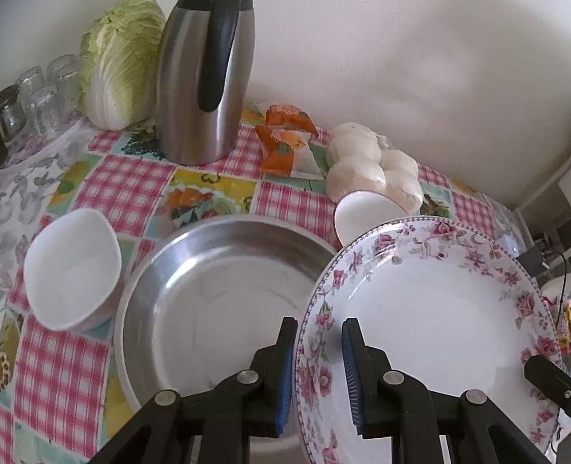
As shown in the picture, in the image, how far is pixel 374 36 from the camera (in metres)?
0.353

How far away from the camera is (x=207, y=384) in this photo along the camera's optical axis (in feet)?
0.637

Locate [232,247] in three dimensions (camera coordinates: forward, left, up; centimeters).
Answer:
(26.2, 5.2, -1.4)

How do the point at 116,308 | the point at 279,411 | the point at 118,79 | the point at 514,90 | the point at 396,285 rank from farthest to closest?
1. the point at 514,90
2. the point at 118,79
3. the point at 116,308
4. the point at 396,285
5. the point at 279,411

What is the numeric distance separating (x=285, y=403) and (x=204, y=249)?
7.67 inches

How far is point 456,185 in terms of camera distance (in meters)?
0.504

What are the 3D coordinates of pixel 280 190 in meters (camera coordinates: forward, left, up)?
(0.366, 0.007, 0.055)

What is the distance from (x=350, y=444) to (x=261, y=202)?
293 millimetres

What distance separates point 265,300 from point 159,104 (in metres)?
0.273

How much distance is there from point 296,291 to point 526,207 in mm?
745

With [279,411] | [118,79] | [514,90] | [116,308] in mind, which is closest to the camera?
[279,411]

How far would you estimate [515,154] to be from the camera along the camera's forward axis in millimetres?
467

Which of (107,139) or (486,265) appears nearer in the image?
(486,265)

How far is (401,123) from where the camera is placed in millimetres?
483

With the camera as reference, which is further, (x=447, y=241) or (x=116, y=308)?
(x=116, y=308)

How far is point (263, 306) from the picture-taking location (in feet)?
0.822

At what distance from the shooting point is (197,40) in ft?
0.745

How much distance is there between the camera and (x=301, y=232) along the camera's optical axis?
26.8 cm

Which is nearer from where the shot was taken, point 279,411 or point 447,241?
point 279,411

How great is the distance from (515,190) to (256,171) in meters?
0.690

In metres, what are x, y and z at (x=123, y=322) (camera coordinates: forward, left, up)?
(0.173, 0.126, -0.065)

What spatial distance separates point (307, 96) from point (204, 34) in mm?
277

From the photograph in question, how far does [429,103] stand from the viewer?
436mm
